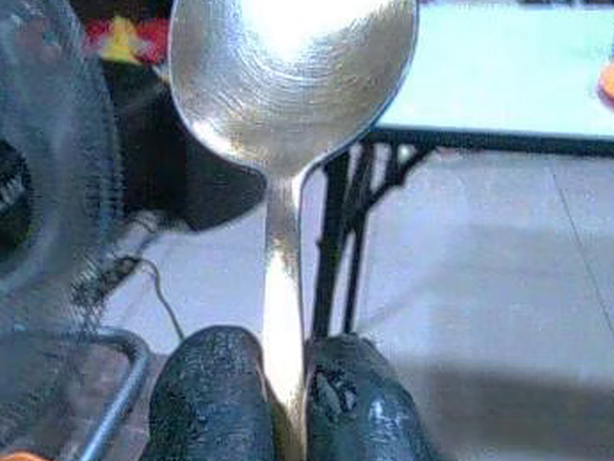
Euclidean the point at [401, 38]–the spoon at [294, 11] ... 19 millimeters
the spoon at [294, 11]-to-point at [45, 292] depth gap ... 404 millimeters
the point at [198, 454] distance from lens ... 65 millimeters
